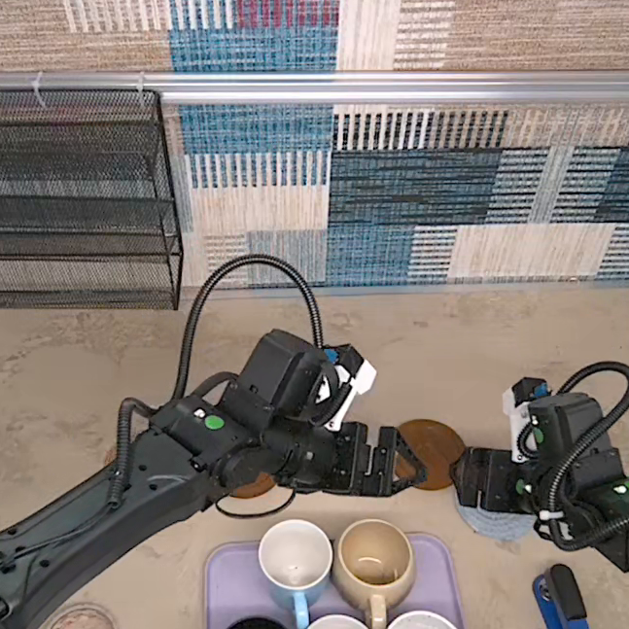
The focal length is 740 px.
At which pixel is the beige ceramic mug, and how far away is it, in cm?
(373, 565), 91.4 cm
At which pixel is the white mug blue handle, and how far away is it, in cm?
(295, 557), 91.1 cm
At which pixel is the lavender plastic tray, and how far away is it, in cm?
(237, 585), 90.3 cm
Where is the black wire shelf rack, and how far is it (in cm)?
(61, 202), 113.2 cm
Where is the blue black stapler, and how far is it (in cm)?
(567, 618), 83.7 cm
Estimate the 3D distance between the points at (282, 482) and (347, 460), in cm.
6.3
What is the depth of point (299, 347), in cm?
63.1
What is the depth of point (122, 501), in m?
0.517
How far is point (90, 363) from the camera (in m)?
1.151
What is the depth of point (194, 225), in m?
1.170
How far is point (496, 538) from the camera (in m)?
0.951
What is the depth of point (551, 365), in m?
1.135
